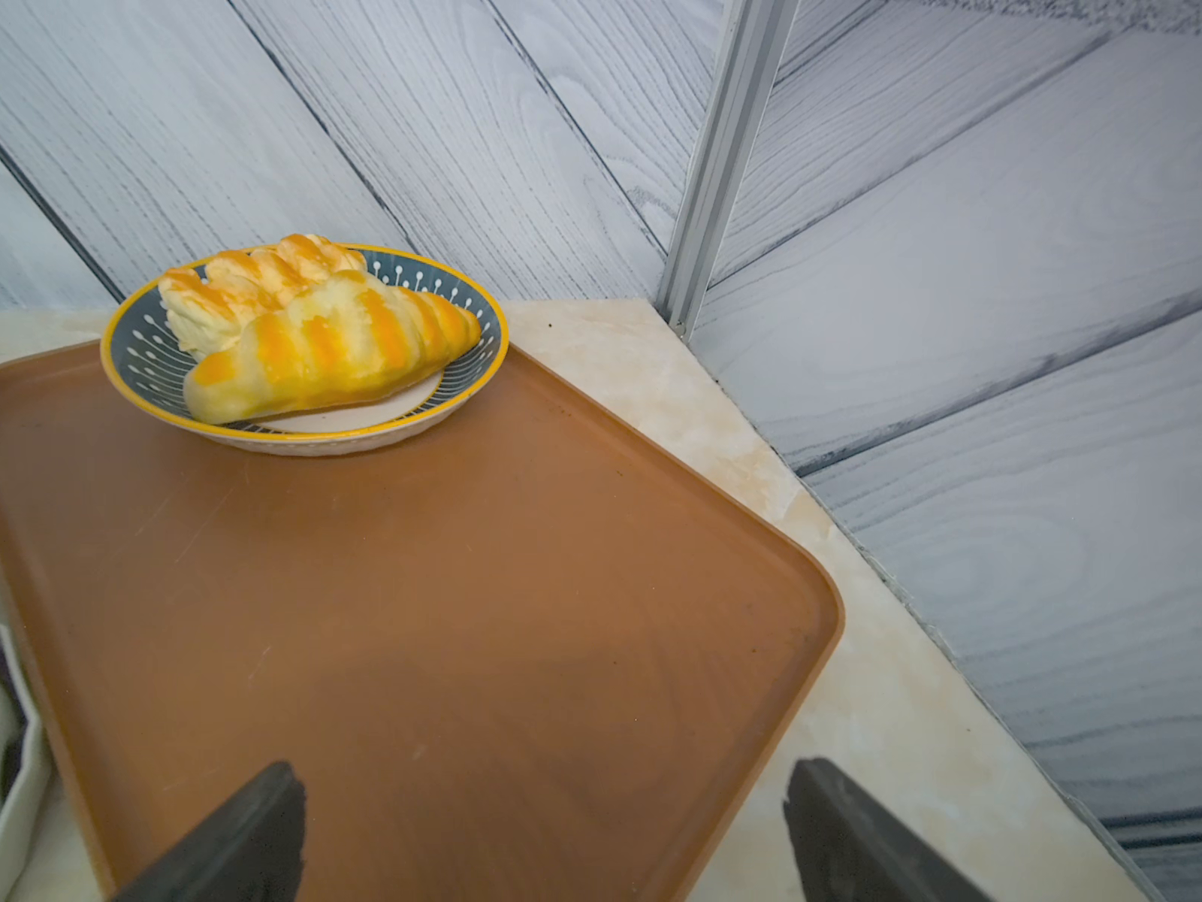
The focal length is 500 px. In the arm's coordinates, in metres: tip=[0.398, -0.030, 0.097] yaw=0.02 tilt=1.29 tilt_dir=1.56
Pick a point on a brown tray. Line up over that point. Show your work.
Brown tray: at (427, 586)
Where the gripper would land: (520, 879)
Error right in the picture ~ -0.045 m
Error up in the picture ~ 0.094 m
Picture right, in the arm's axes = (cos(yaw), sin(yaw)) = (cos(0.02), sin(0.02)) = (1.000, 0.020)
Picture up, in the arm's axes = (-sin(yaw), cos(yaw)) = (-0.020, 1.000)
Move = error right * picture right + error up * picture up = -0.045 * (1.000, 0.020) + 0.094 * (-0.020, 1.000) = (-0.047, 0.093) m
New position = tip + move = (0.398, -0.030) + (-0.047, 0.093) = (0.351, 0.063) m
Distance to move = sqrt((-0.047)**2 + 0.093**2) = 0.104 m
Lined up before the move (within 0.02 m)? 0.104 >= 0.02, so no
